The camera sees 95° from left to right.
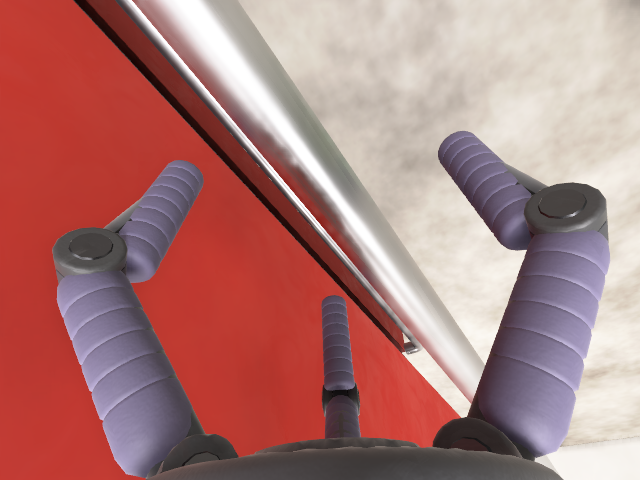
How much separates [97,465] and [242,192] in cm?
17.9

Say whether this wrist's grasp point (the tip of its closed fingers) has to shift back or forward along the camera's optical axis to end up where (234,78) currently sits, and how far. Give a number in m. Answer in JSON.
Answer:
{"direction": "back", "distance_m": 0.052}

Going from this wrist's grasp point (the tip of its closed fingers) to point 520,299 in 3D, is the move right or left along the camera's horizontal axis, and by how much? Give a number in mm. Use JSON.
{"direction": "right", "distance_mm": 38}

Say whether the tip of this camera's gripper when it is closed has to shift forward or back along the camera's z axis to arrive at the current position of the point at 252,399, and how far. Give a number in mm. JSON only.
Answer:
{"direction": "forward", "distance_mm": 27}

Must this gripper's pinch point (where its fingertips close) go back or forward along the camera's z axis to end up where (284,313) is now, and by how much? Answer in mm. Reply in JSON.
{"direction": "forward", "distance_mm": 82}

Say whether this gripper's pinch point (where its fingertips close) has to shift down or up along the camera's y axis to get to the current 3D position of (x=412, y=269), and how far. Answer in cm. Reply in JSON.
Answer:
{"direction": "down", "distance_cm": 2.1}

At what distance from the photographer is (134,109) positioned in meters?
0.177

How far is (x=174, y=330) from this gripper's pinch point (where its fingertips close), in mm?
86

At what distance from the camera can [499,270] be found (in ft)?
3.531

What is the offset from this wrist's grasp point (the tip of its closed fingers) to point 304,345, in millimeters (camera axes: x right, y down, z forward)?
(-13, 85, 86)

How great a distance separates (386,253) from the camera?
0.114m

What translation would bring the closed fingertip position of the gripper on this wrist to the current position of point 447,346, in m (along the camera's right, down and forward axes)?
(0.061, 0.061, 0.017)

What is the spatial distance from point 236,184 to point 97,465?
7.11 inches

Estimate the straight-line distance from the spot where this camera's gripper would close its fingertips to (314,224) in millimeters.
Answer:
258

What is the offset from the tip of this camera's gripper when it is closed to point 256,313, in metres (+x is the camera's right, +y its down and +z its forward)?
(-0.042, 0.055, 0.058)

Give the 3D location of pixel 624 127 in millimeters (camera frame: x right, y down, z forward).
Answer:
(777, -287, 756)

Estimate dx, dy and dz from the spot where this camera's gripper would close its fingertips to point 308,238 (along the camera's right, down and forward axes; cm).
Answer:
(-2.4, 0.5, 44.5)

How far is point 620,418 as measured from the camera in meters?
1.715

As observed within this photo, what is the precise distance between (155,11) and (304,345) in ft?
0.647

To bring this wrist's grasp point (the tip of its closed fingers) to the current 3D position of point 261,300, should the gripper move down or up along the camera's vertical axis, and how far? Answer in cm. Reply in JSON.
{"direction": "down", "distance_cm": 4.9}
